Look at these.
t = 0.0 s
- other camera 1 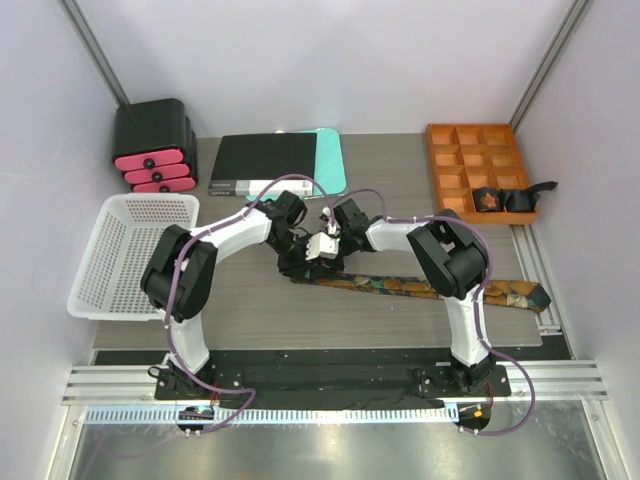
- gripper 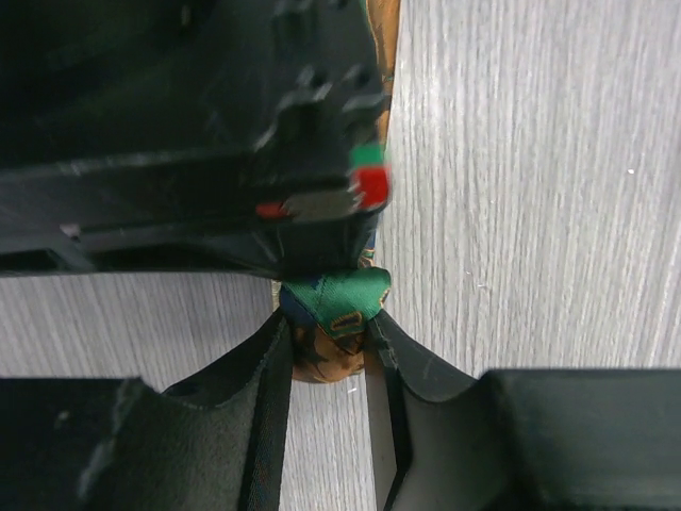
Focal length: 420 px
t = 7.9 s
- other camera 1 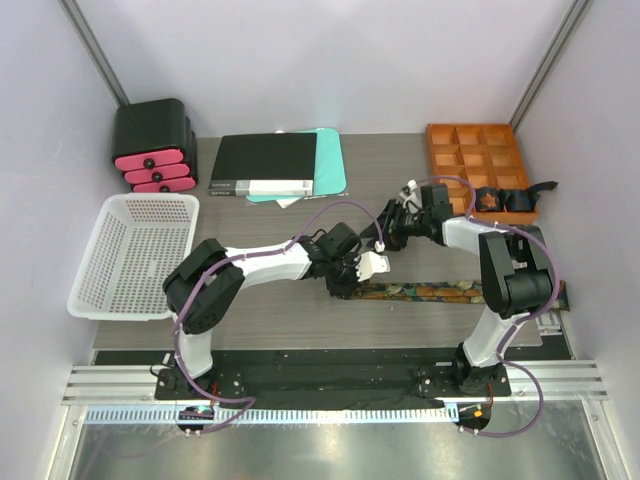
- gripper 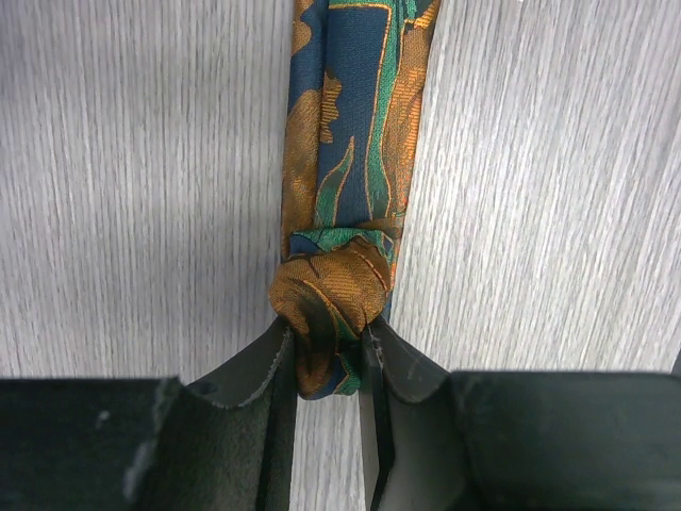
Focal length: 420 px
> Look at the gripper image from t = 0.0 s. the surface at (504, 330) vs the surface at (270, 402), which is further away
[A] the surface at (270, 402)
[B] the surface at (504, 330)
[B] the surface at (504, 330)
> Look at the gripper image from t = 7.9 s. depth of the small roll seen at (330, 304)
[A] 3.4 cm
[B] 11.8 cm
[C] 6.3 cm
[B] 11.8 cm
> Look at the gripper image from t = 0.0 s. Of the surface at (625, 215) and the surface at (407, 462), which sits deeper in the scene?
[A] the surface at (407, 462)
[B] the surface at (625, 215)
[B] the surface at (625, 215)
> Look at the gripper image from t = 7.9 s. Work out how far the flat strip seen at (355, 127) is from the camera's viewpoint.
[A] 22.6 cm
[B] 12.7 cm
[B] 12.7 cm
